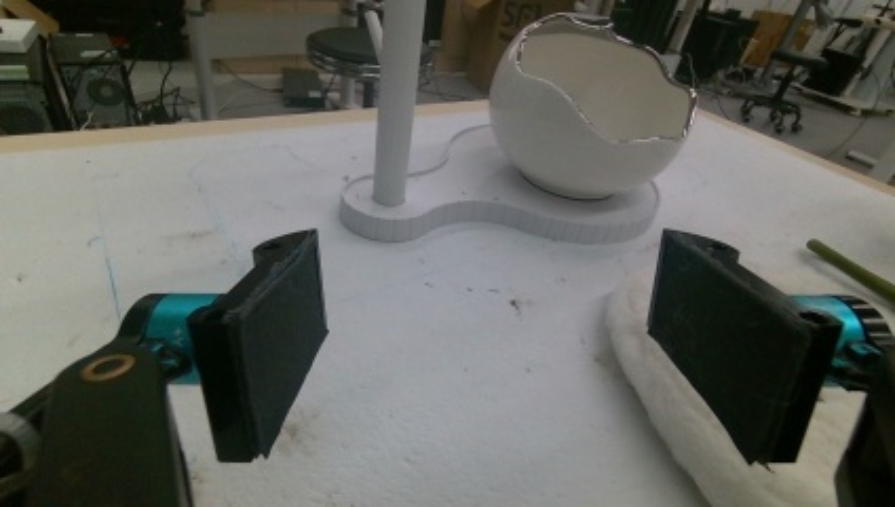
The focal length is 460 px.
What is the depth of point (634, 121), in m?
0.33
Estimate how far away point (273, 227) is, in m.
0.27
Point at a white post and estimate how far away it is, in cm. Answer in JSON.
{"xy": [402, 30], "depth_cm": 22.6}
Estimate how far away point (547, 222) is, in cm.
30.0
